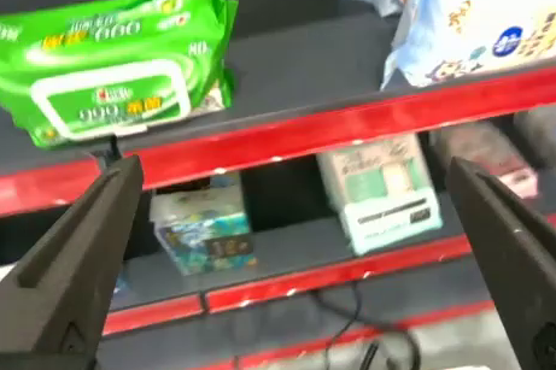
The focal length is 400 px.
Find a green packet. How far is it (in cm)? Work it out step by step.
Pixel: (97, 69)
Edges: (82, 3), (104, 134)
Apparent span = √((104 - 82)² + (134 - 3)²) = 133 px
True span ≈ 10.7 cm
Depth = focal length × true span / apparent span = 400 × 10.7 / 133 = 32.2 cm
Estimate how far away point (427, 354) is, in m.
1.216
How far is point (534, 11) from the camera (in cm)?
32.4
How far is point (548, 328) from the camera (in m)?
0.083
